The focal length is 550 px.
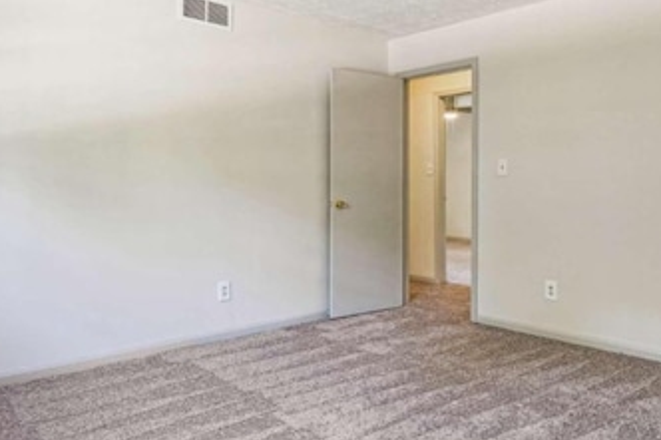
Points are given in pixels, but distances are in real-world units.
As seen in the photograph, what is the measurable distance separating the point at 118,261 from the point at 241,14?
1.88 metres

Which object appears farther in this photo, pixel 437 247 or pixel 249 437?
pixel 437 247

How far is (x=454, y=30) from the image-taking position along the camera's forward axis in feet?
14.2

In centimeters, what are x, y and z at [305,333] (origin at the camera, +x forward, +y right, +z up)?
(406, -16, -81)

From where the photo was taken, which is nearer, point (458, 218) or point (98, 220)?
point (98, 220)

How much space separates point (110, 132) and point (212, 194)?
30.1 inches

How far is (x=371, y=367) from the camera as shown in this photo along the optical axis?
329cm

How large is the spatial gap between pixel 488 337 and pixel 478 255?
66 cm

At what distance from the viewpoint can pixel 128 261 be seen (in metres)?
3.51

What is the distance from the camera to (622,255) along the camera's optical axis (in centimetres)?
340

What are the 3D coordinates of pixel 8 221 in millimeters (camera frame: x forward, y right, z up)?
(3086, -1702, 3)

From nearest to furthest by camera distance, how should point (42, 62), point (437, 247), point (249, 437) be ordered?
1. point (249, 437)
2. point (42, 62)
3. point (437, 247)

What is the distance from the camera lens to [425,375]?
10.3ft

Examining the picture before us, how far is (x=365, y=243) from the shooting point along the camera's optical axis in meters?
4.61

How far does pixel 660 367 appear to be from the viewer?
315 centimetres

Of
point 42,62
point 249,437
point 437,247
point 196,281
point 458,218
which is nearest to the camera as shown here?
point 249,437

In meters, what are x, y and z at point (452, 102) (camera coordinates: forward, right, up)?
(7.80, 1.81, 1.73)

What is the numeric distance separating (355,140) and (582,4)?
1.96 m

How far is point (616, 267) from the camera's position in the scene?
11.2 feet

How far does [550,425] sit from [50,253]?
9.07 ft

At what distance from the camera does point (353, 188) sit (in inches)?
178

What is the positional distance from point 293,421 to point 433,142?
3.96m

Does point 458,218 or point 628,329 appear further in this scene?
point 458,218
